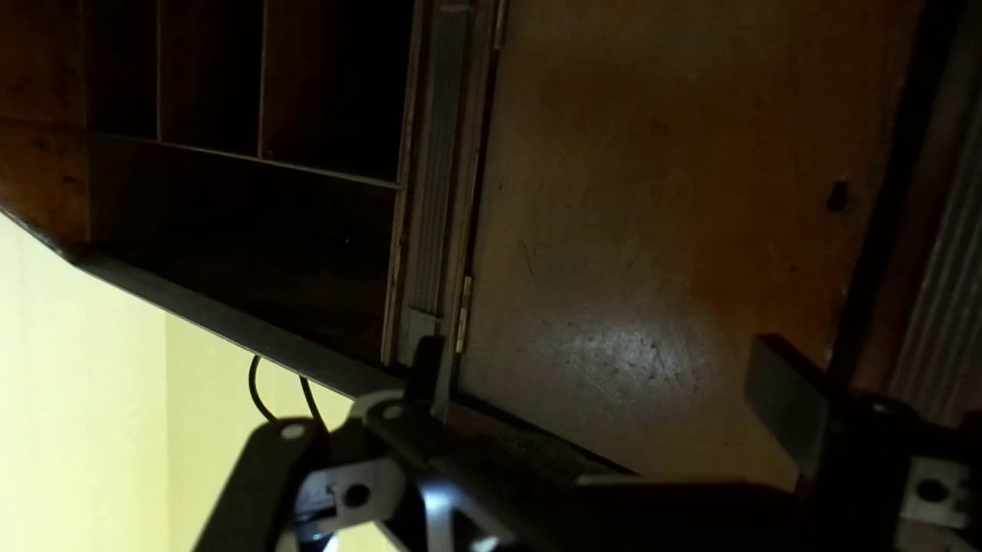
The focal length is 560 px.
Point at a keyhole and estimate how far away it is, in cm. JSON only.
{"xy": [838, 197], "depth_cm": 17.1}
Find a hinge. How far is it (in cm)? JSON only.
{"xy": [463, 313], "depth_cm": 26.4}
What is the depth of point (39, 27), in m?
0.424
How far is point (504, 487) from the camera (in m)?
0.085
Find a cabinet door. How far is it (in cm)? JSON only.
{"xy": [637, 215], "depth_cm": 21.0}
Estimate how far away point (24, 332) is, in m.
0.806
